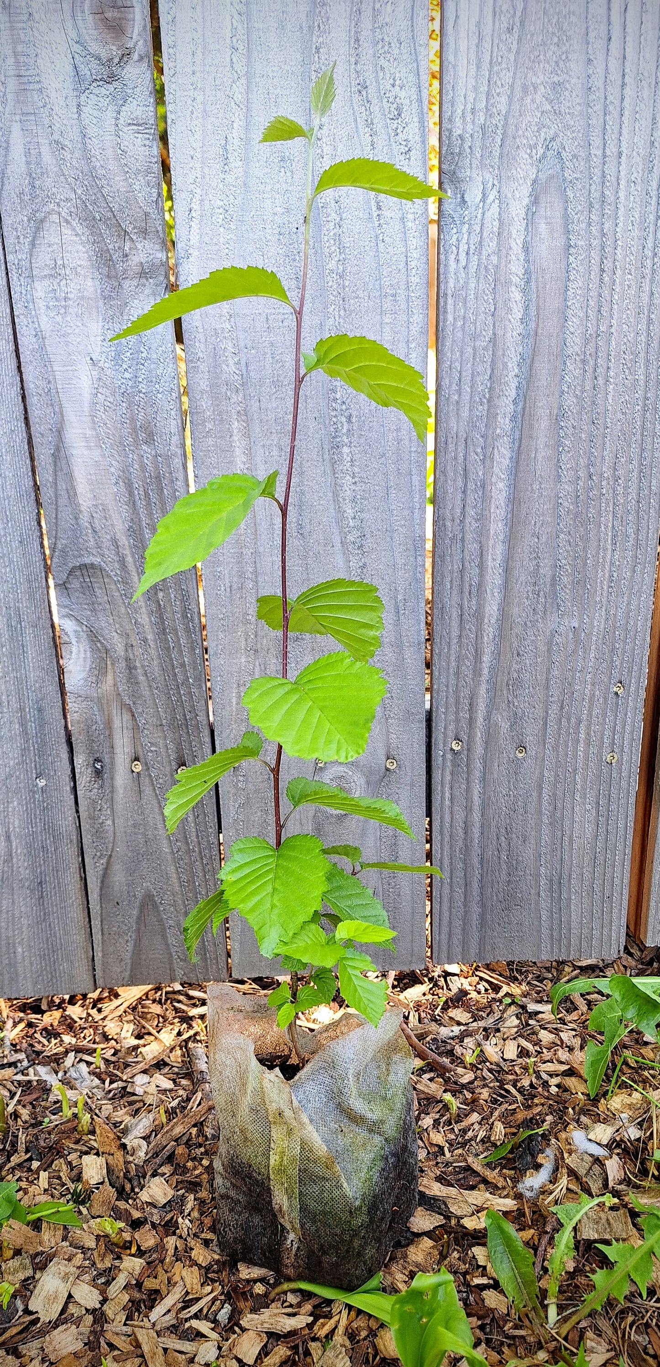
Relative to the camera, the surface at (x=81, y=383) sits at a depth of twenty-nine inches.
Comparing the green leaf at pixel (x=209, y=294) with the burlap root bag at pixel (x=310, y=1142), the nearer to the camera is the green leaf.
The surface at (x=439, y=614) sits thirty-one inches from the camera.
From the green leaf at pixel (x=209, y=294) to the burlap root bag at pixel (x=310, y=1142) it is nineteen inches.
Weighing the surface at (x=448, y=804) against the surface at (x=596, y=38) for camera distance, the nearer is the surface at (x=596, y=38).
